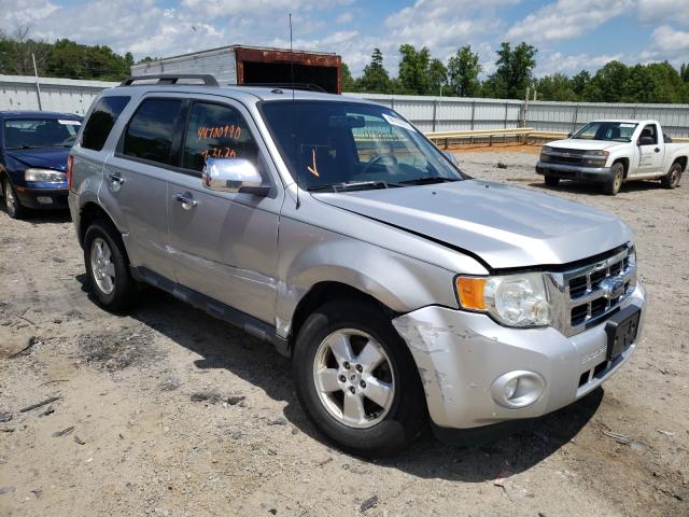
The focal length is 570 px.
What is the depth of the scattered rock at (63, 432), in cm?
333.2
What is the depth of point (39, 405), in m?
3.658
